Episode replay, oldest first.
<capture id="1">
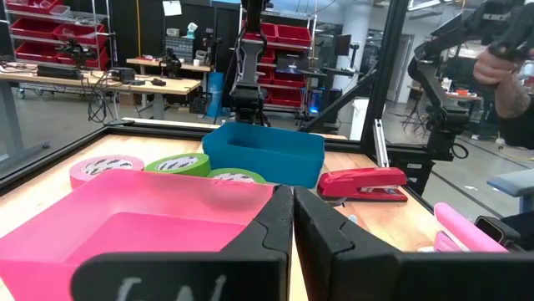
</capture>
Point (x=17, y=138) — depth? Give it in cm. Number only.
240.4
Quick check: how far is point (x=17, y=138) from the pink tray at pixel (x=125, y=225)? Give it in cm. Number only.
290.4
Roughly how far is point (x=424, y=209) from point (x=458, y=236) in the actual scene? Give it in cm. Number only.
20.0
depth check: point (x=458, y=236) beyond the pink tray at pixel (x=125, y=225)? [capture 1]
no
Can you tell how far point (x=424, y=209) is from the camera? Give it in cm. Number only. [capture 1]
51.1
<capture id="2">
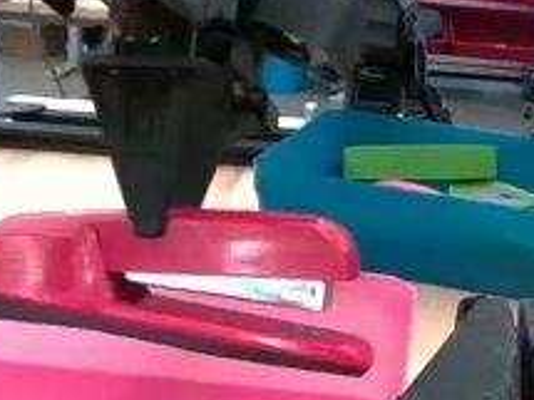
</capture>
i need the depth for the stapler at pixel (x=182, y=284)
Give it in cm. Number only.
32.8
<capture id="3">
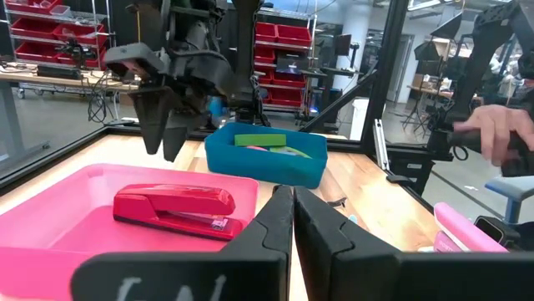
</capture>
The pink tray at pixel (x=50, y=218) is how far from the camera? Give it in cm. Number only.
32.3
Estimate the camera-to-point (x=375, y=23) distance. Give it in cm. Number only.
404.3
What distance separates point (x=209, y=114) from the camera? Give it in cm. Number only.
39.3
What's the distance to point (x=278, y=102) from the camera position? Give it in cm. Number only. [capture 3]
392.8
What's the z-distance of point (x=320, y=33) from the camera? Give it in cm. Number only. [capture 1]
407.9
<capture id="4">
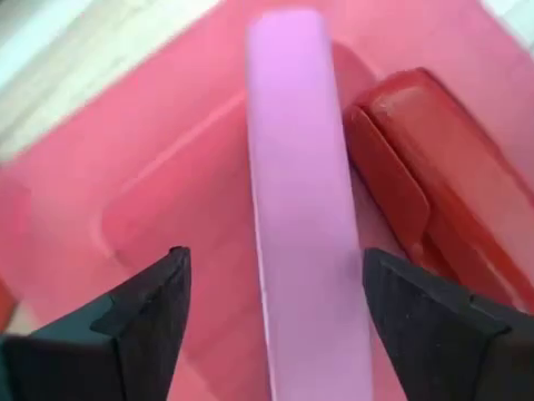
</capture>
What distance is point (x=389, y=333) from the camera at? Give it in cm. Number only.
9.1
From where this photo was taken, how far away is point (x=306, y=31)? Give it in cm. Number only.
12.6
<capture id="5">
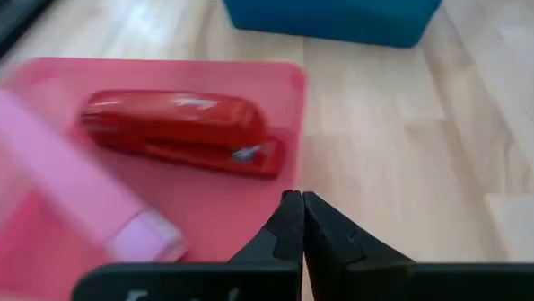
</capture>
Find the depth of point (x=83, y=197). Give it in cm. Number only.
18.0
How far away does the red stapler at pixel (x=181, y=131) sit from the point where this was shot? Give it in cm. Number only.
22.4
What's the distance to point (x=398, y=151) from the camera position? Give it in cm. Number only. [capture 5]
24.2
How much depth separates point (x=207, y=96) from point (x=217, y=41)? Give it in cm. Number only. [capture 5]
15.4
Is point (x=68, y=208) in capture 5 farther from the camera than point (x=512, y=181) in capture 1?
no
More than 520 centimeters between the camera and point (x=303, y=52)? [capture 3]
no
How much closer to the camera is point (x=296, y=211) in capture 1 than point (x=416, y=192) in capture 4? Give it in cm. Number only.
4.5
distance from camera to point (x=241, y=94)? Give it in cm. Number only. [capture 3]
68.8
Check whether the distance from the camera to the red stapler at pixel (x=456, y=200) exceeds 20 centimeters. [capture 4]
no
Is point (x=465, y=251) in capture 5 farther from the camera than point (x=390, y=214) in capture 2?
no
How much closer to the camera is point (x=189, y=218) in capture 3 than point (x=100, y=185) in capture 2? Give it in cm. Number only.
33.8
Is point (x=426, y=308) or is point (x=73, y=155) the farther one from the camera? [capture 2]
point (x=73, y=155)
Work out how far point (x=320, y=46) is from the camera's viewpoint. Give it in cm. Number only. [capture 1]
411.1
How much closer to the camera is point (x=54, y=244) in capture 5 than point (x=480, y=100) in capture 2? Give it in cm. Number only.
328.6
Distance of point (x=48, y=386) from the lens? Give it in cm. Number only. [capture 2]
42.9
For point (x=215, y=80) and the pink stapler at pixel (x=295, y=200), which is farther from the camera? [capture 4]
point (x=215, y=80)
